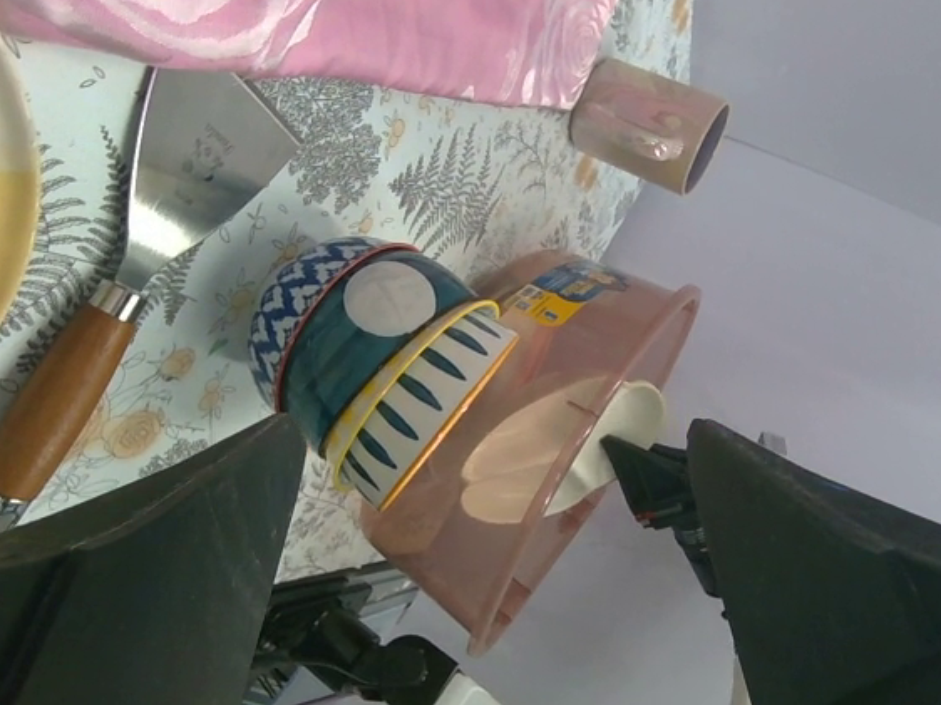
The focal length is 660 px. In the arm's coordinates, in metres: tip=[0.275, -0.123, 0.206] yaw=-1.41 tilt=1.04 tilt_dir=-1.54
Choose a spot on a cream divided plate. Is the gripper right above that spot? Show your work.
Cream divided plate: at (7, 166)
Going straight down, the gripper lands at: (17, 169)
Error right in the picture ≈ -0.001 m
Error up in the picture ≈ 0.000 m
Picture right, in the arm's axes = (cos(yaw), sin(yaw)) = (cos(-1.41), sin(-1.41)) = (0.160, -0.987)
Picture up, in the arm's axes = (-sin(yaw), cos(yaw)) = (0.987, 0.160)
Move = error right × picture right + error up × picture up = -0.001 × (0.160, -0.987) + 0.000 × (0.987, 0.160) = (0.000, 0.001) m
Goal = tip + move = (0.275, -0.123) + (0.000, 0.001) = (0.275, -0.122) m
Distance to move = √(0.000² + 0.001²) = 0.001 m
Lined up (within 0.02 m)? 0.001 < 0.02, so yes
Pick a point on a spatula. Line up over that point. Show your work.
Spatula: at (213, 143)
Going straight down, the gripper lands at: (17, 169)
Error right in the picture ≈ 0.070 m
Error up in the picture ≈ -0.043 m (measured in the arm's xy plane; from this camera angle, the point appears above the landing spot)
Picture right, in the arm's axes = (cos(yaw), sin(yaw)) = (cos(-1.41), sin(-1.41)) = (0.160, -0.987)
Picture up, in the arm's axes = (-sin(yaw), cos(yaw)) = (0.987, 0.160)
Move = error right × picture right + error up × picture up = 0.070 × (0.160, -0.987) + (-0.043) × (0.987, 0.160) = (-0.031, -0.076) m
Goal = tip + move = (0.275, -0.123) + (-0.031, -0.076) = (0.244, -0.199) m
Distance to move = √((-0.031)² + (-0.076)²) = 0.082 m
Already lined up (within 0.02 m)? 0.082 ≥ 0.02, so no
